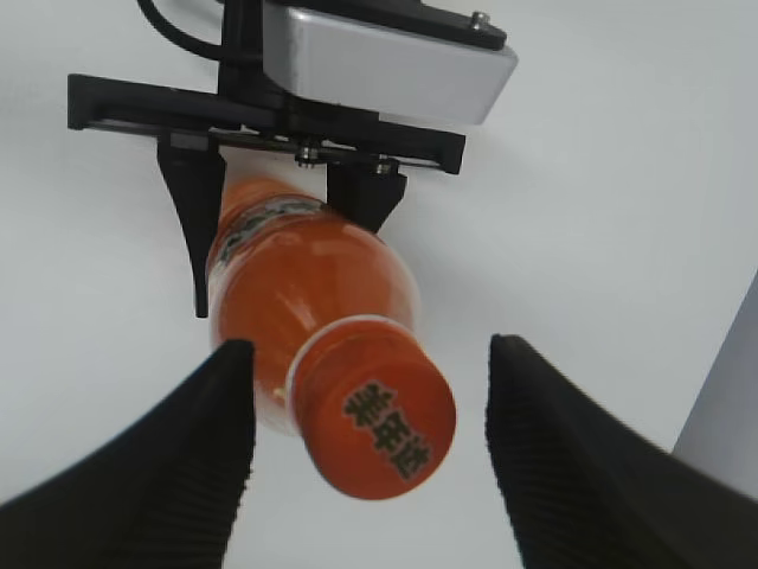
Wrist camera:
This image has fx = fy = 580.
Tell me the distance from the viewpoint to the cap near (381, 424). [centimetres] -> 10.6 centimetres
